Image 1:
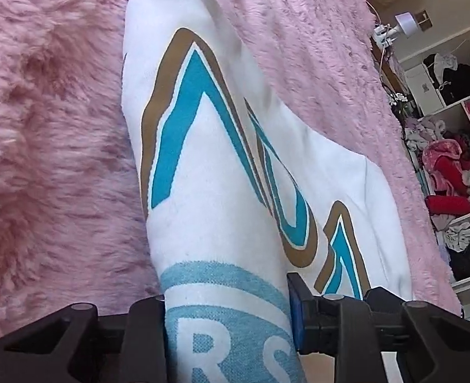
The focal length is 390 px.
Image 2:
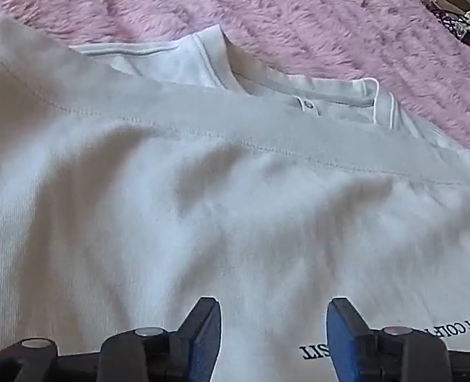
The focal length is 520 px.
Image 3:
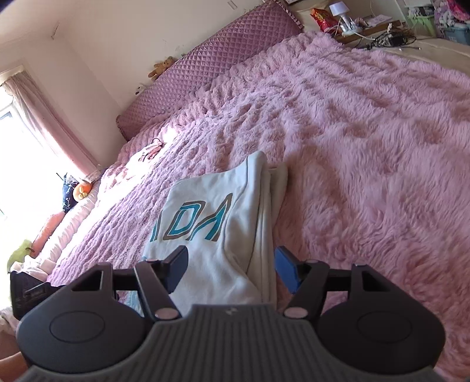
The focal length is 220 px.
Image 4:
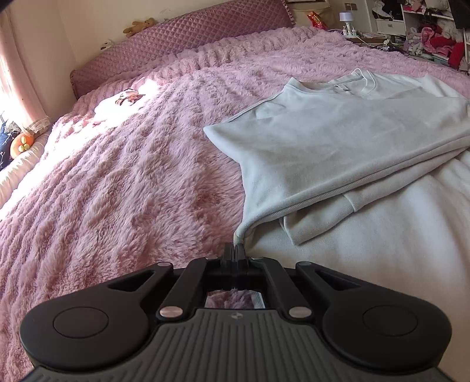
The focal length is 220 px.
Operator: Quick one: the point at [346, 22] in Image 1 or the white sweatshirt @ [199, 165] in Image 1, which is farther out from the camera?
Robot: The point at [346, 22] in Image 1
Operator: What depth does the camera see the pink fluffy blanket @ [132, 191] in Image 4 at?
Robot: 25.4 centimetres
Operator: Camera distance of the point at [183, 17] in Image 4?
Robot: 132.2 centimetres
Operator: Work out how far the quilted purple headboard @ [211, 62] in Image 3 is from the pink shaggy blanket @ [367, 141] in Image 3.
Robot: 173.2 centimetres
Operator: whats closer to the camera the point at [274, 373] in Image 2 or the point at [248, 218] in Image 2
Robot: The point at [274, 373] in Image 2
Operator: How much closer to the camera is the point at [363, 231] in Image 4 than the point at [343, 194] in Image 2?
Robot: 19.0 centimetres
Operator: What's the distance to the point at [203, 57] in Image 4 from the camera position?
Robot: 119.0 centimetres
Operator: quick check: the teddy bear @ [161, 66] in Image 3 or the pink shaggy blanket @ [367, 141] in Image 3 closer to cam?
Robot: The pink shaggy blanket
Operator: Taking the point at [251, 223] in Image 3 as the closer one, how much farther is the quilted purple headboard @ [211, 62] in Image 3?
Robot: 132.3 centimetres
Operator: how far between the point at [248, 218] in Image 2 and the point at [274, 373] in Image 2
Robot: 9.5 centimetres
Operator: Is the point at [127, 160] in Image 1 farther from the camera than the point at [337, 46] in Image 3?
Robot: No
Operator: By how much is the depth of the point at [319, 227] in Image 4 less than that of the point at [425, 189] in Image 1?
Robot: 193.3 centimetres
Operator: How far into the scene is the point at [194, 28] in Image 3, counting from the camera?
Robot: 157.6 centimetres
